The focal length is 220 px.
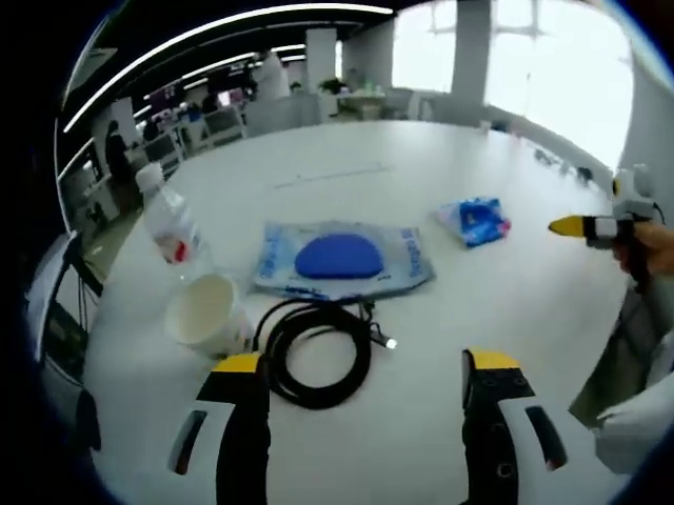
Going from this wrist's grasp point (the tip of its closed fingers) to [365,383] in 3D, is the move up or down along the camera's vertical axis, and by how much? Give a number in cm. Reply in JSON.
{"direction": "down", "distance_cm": 6.3}

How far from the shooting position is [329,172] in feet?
1.597

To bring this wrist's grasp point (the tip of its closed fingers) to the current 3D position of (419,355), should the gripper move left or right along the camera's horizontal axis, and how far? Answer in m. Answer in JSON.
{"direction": "right", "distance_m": 0.061}

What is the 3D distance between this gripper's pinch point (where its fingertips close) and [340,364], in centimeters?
8.8

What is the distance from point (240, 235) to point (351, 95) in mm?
3249

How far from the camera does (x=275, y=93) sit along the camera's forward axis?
5.684ft

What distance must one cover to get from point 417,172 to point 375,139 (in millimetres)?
292

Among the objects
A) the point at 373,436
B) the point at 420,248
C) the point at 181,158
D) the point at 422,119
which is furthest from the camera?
the point at 422,119

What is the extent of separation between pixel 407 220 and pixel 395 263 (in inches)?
4.32

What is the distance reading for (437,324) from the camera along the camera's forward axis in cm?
22.5

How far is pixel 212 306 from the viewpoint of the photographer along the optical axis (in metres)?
0.160

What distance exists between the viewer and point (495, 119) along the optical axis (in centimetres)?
188.6

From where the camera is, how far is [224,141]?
6.293 feet

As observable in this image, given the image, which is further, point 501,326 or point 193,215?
point 193,215

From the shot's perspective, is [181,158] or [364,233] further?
[181,158]

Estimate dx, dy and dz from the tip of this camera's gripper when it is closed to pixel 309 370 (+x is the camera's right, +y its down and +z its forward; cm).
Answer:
(-4.5, 5.5, 6.5)

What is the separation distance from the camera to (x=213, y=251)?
0.302 meters

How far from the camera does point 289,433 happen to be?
0.144 meters

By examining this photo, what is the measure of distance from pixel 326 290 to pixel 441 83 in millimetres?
3548

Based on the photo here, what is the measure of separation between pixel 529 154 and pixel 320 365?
132.5 centimetres

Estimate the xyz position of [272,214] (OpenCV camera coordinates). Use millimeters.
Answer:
(-154, -79, 367)

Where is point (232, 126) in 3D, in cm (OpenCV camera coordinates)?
(-140.1, -145.5, 184.4)

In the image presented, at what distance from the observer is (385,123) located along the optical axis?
2.979ft

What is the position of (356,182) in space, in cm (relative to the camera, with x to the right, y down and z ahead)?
(-0.7, -15.9, 44.5)

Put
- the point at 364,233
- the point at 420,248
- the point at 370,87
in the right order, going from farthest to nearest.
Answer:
the point at 370,87, the point at 364,233, the point at 420,248

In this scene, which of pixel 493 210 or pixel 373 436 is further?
pixel 493 210

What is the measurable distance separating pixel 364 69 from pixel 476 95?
333.4 cm
